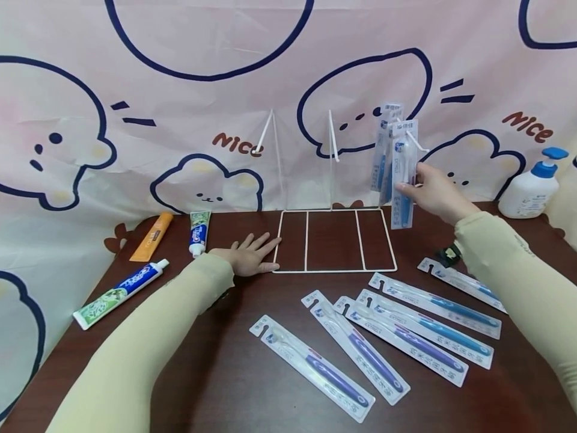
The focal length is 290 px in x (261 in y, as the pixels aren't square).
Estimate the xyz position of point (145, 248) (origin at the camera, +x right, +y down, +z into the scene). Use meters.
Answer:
(-0.317, 0.078, 0.669)

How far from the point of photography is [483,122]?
579 millimetres

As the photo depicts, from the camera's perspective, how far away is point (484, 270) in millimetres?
352

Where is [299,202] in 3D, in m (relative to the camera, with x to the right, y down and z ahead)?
(0.028, -0.041, 0.736)

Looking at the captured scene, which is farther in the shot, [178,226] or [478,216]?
[178,226]

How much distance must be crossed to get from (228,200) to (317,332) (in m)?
0.41

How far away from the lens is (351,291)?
1.761 feet

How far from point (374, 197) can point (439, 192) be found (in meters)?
0.30

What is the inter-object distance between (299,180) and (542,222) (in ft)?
1.91

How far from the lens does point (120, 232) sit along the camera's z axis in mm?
703

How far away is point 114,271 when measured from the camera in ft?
2.08

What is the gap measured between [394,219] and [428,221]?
182 mm

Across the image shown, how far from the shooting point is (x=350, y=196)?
2.413 feet

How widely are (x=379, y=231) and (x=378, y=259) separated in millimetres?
89

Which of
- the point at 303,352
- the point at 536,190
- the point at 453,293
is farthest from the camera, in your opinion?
the point at 536,190

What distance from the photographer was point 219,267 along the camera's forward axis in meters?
0.47

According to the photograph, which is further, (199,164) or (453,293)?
(199,164)

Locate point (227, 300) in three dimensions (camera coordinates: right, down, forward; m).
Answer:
(-0.115, 0.177, 0.554)

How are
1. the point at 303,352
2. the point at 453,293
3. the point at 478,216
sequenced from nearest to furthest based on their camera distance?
the point at 478,216, the point at 303,352, the point at 453,293

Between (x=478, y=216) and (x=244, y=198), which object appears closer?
(x=478, y=216)

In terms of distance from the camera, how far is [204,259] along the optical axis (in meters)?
0.48

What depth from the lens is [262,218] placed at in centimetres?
74.5

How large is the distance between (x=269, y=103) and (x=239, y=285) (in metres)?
0.39
